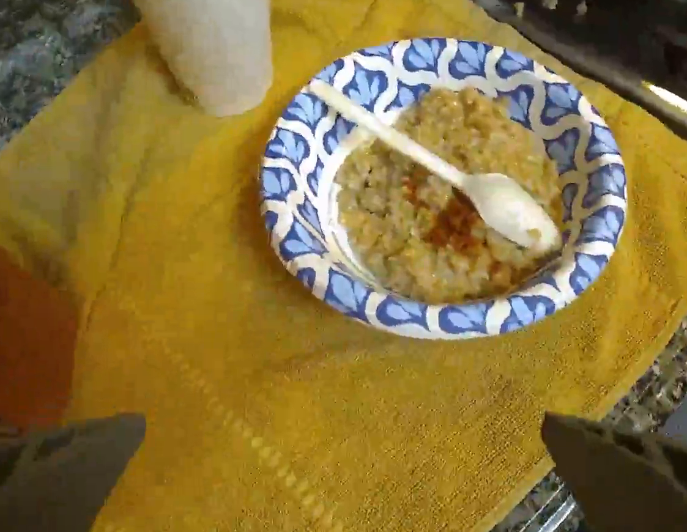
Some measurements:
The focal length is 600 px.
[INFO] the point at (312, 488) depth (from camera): 0.27 m
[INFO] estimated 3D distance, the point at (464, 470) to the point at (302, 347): 0.10 m
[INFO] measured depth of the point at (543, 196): 0.31 m
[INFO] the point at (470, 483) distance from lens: 0.26 m
